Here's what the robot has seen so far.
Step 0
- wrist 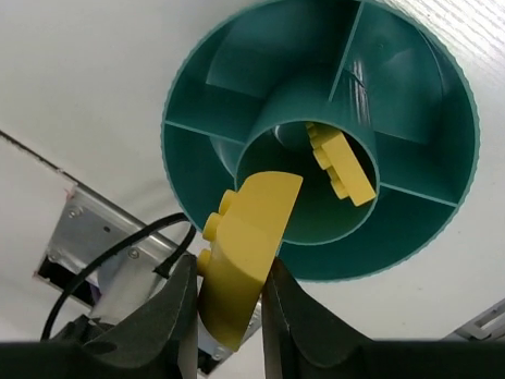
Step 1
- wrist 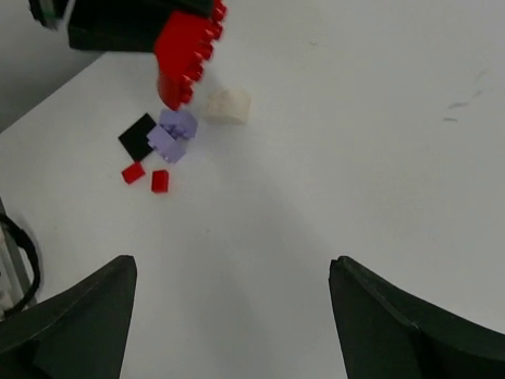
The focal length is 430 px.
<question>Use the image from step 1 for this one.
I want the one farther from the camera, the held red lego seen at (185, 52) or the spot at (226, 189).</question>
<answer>the spot at (226, 189)</answer>
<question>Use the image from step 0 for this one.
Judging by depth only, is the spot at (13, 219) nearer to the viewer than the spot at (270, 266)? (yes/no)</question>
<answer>no</answer>
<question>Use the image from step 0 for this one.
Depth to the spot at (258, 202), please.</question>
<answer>0.147 m</answer>
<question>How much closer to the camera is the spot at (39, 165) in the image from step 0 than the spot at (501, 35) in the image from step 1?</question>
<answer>0.087 m</answer>
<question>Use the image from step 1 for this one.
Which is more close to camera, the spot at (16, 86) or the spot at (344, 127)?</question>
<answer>the spot at (344, 127)</answer>
